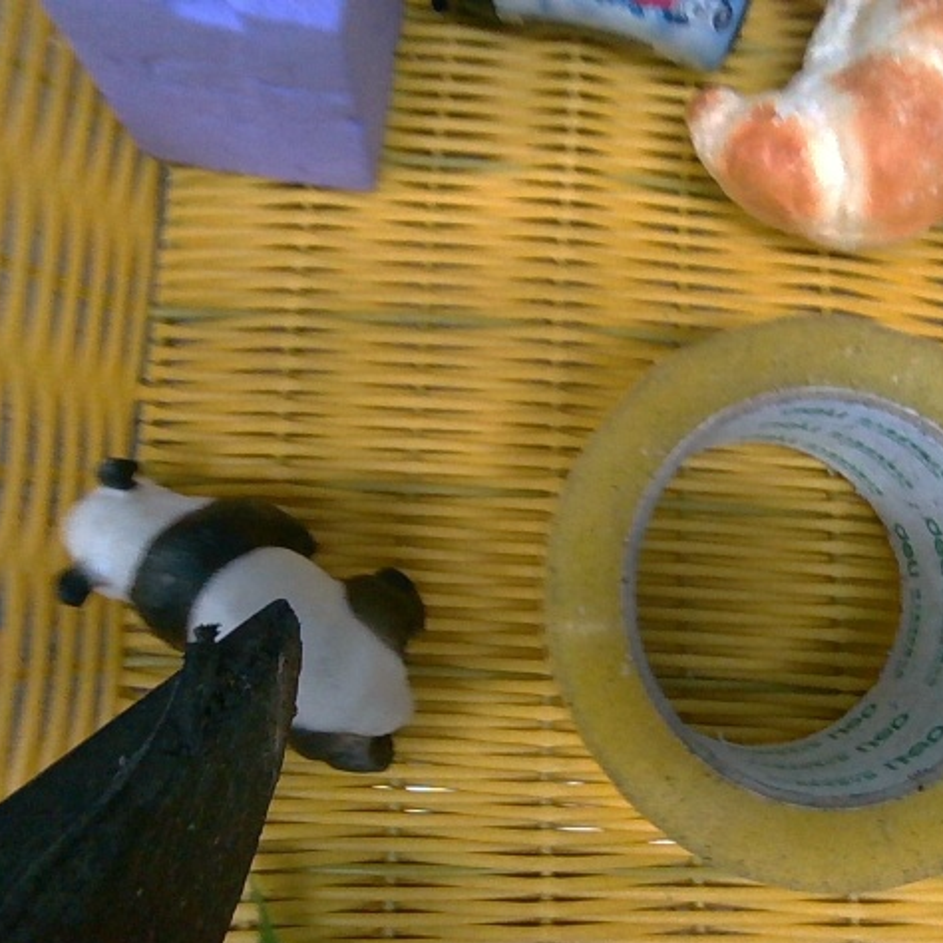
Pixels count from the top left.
How long is a straight line from the fingertips to the tape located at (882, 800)? In millimeters, please. Reply in plain English. That's about 78 mm.
